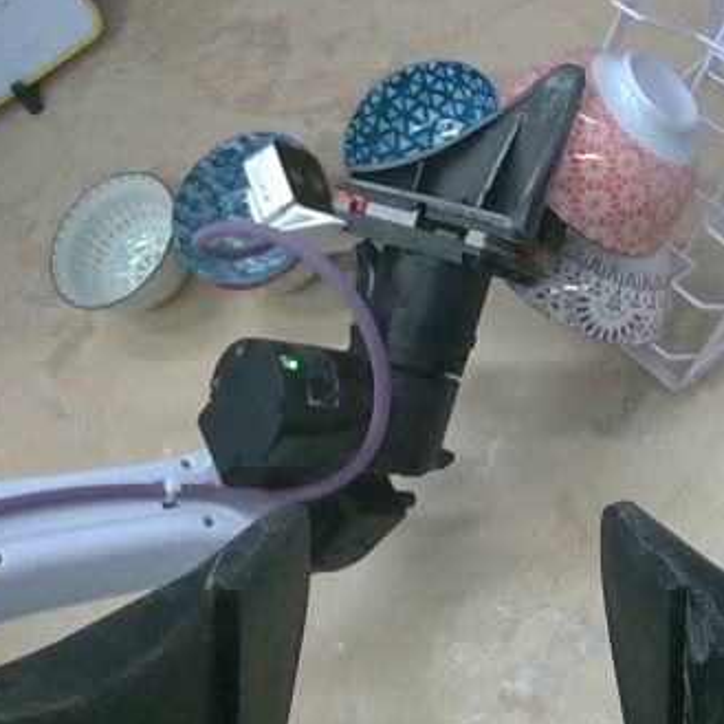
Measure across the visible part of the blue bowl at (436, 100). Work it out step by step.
Real size ≈ 11.0 cm
Opposite edges: (344, 145), (484, 75)
Apparent size = √((484 - 344)² + (145 - 75)²) = 157 px
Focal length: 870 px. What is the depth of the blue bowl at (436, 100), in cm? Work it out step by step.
Distance = focal length × real size / apparent size = 870 × 11.0 / 157 = 61.0 cm
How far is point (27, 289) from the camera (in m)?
0.754
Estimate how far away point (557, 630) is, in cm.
52.0
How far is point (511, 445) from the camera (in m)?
0.565
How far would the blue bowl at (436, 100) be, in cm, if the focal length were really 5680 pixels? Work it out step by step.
Distance = focal length × real size / apparent size = 5680 × 11.0 / 157 = 398.0 cm
